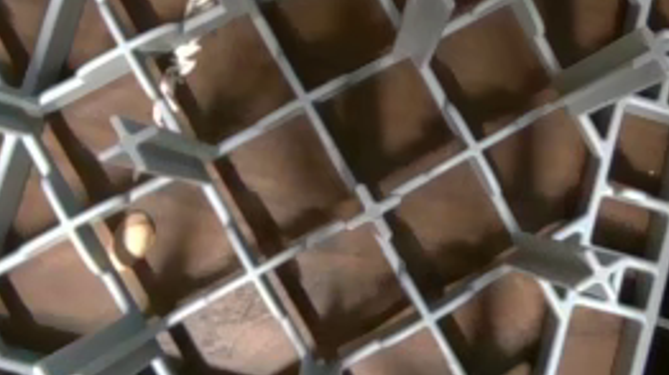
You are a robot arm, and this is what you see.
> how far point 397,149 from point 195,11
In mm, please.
77mm
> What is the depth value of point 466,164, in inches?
10.6in
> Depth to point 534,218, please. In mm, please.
269mm
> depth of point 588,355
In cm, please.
26.9cm
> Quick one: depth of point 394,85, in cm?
27.0cm
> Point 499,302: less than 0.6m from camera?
Yes
